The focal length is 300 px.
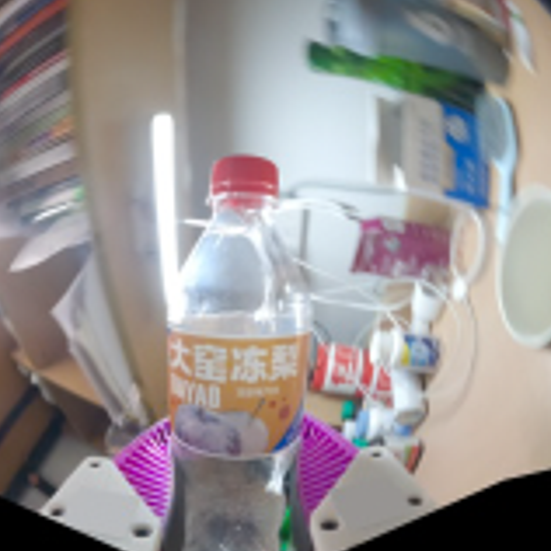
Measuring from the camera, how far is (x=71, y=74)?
20.1 centimetres

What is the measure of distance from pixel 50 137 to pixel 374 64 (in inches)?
17.01

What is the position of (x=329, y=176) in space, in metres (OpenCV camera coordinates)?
(0.114, -0.203, 0.597)

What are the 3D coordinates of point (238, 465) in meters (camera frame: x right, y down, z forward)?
(-0.010, 0.062, 0.086)

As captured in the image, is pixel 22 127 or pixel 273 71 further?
pixel 273 71

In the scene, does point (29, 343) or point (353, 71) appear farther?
point (29, 343)

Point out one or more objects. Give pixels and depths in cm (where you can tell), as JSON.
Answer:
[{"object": "red cap", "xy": [245, 176], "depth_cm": 9.9}, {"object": "clear plastic bottle", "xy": [235, 340]}, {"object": "bright vertical light strip", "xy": [162, 183], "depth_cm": 35.0}, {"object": "orange label", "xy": [231, 378], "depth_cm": 8.4}, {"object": "cluttered desk", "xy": [489, 392]}, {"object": "white mug", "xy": [542, 263]}]

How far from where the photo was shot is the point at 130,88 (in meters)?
0.29

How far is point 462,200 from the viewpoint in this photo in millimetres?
321

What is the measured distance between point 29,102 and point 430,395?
0.74 meters

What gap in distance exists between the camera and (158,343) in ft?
1.55

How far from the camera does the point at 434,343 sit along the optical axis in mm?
418

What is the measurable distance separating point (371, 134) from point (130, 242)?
0.48 meters

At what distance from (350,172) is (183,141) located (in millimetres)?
330

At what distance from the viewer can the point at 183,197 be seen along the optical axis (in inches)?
19.65

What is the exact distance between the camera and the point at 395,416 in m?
0.41

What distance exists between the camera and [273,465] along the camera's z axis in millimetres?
90

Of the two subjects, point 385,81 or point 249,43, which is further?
point 249,43
